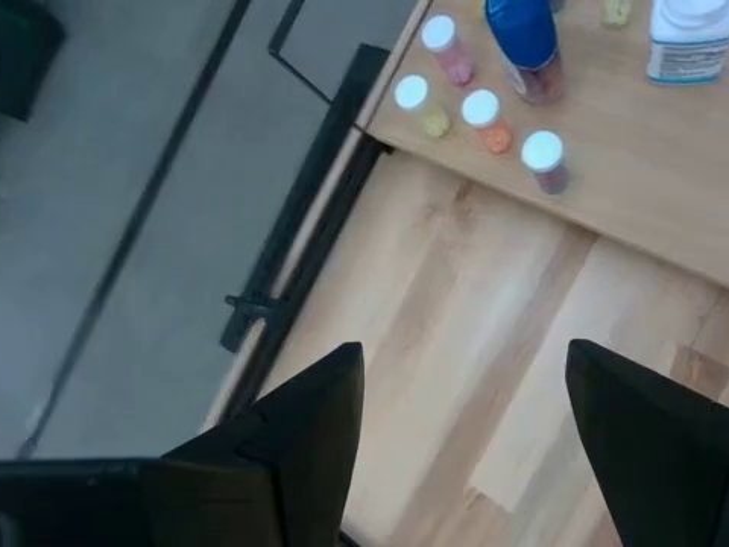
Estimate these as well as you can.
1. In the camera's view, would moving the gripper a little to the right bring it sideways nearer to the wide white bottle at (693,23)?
yes
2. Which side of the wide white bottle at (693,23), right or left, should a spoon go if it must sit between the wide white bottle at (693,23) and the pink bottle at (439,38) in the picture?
left
